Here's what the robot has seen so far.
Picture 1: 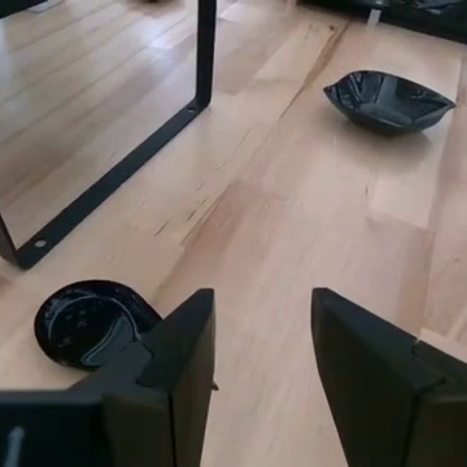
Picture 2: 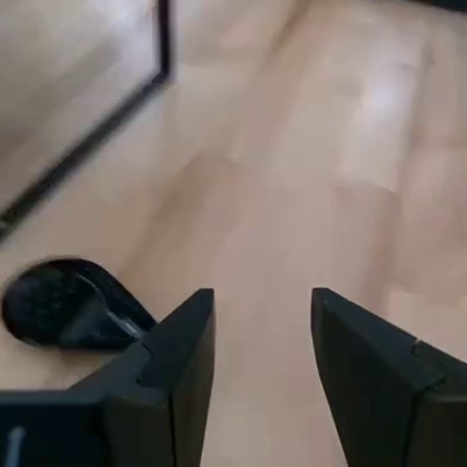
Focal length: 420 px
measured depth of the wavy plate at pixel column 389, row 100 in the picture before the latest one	14 inches
